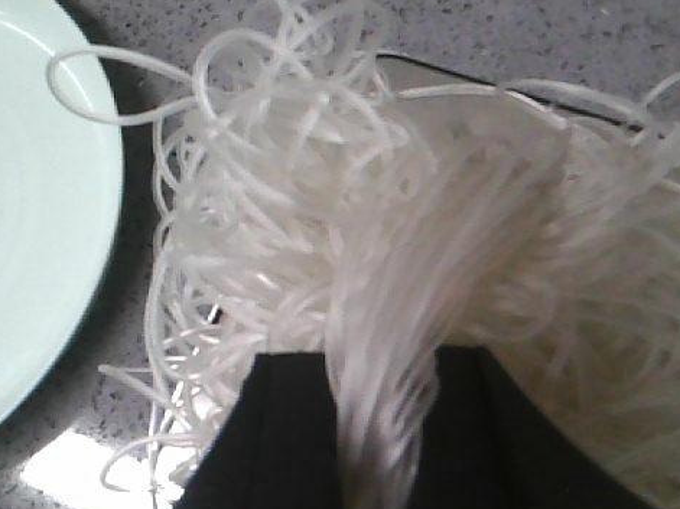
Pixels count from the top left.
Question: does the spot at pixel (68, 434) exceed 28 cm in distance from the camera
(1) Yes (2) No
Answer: (2)

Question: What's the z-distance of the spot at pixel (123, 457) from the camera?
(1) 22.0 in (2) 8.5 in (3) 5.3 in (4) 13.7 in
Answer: (2)

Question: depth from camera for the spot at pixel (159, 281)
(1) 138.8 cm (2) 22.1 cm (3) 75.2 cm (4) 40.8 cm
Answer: (2)

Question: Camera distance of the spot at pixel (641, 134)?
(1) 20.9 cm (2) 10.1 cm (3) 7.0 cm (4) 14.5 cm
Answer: (1)

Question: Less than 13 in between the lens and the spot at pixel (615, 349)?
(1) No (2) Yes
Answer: (2)

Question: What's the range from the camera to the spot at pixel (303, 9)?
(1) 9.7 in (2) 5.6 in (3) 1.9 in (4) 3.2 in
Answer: (1)

